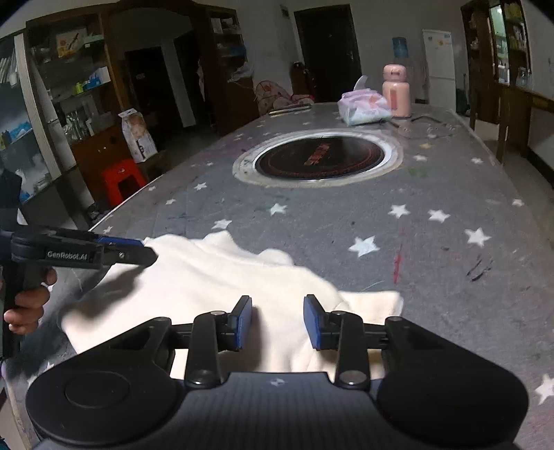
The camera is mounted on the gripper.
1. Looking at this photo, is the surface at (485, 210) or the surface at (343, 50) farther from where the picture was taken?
The surface at (343, 50).
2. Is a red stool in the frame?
Yes.
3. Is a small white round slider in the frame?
No.
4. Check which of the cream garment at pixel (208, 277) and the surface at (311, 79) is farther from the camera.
The surface at (311, 79).
